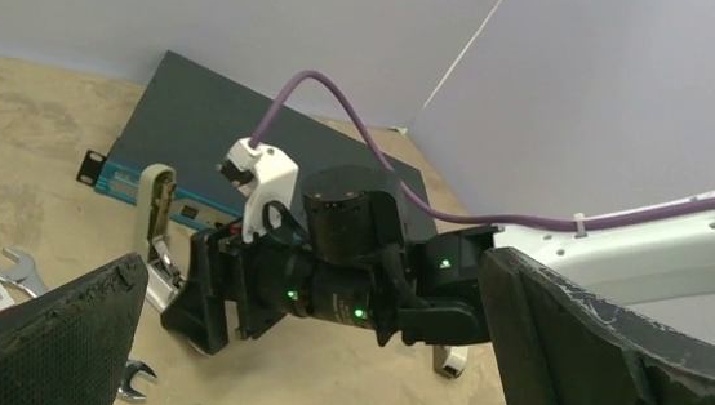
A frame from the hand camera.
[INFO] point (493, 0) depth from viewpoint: 101.6 cm
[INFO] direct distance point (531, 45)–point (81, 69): 73.0 cm
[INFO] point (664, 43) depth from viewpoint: 81.1 cm
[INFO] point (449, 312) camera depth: 37.6 cm
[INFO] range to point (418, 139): 114.4 cm
